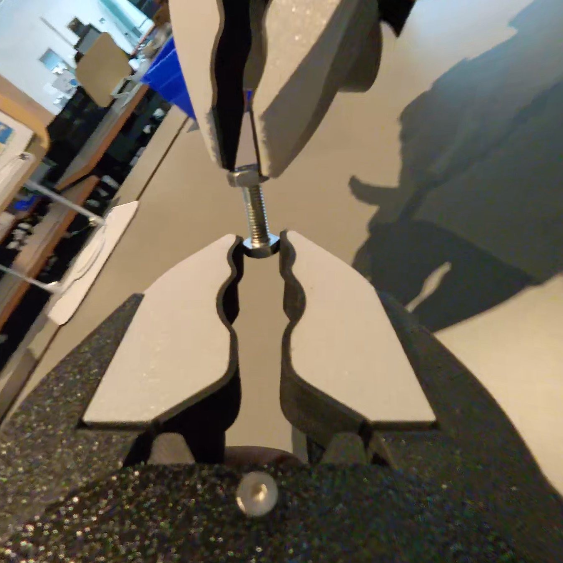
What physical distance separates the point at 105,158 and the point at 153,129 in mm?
744

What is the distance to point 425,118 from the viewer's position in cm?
21.7

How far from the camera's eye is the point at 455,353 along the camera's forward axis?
0.468 feet

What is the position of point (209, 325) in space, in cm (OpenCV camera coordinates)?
(-1.8, 1.1, 8.4)

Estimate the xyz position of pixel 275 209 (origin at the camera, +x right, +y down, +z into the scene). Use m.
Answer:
(-0.006, -0.060, 0.275)

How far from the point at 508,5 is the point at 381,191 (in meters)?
0.150

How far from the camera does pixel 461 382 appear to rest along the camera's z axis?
7.5 cm

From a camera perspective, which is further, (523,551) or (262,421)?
(262,421)

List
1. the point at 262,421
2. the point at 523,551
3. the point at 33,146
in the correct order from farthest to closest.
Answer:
the point at 33,146, the point at 262,421, the point at 523,551

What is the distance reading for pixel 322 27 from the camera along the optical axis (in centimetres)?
8.4

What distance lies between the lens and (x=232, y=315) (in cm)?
10.8

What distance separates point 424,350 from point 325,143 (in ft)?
0.770

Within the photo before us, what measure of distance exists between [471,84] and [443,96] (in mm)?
15

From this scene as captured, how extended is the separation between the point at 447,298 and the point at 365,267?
0.047 metres

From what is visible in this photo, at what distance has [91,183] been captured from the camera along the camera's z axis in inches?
62.72

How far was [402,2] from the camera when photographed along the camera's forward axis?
0.123m

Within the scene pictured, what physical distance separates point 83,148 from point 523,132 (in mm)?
2498

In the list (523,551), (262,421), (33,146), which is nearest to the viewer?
(523,551)

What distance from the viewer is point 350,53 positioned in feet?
0.304

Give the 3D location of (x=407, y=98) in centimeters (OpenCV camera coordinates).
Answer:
(8.8, -13.0, 23.8)

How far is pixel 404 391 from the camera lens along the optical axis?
73mm

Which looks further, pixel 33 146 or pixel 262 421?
pixel 33 146
